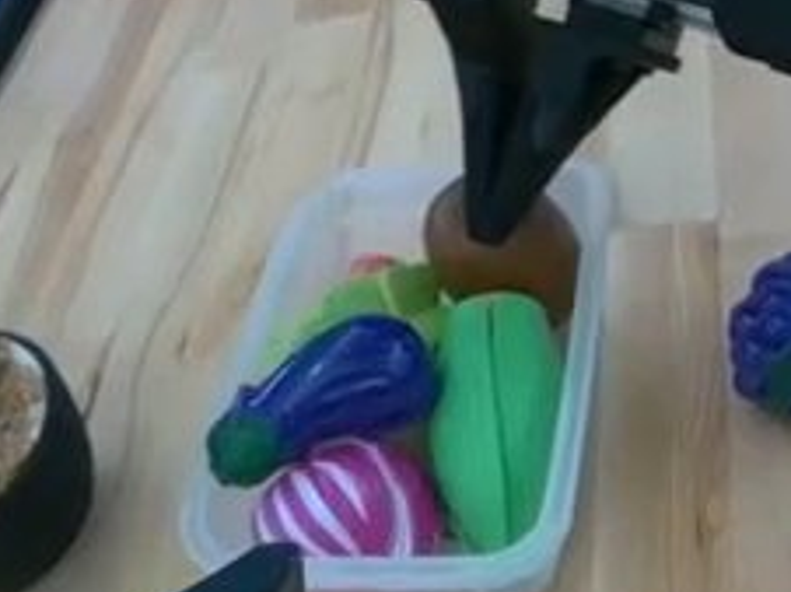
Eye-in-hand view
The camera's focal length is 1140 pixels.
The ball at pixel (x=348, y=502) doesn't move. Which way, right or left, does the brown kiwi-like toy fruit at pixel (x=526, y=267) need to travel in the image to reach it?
left

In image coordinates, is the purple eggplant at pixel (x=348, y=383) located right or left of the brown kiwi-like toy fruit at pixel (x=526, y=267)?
left

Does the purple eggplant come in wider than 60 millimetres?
no

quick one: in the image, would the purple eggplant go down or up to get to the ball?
down

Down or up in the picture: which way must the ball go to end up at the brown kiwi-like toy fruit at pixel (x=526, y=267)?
up

